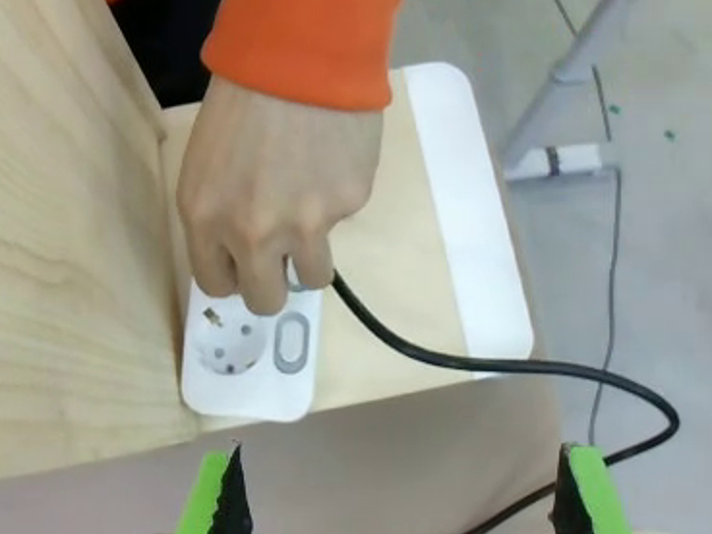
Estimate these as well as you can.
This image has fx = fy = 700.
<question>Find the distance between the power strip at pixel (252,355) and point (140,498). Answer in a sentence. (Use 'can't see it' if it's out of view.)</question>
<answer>The direct distance between the power strip at pixel (252,355) and point (140,498) works out to 6.0 inches.</answer>
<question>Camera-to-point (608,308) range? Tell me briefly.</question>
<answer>Point (608,308) has a depth from the camera of 54.6 inches.</answer>
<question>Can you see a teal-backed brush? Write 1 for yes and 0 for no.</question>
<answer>0</answer>
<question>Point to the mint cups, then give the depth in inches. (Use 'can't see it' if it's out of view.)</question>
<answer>can't see it</answer>
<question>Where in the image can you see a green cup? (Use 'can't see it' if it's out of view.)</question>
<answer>can't see it</answer>
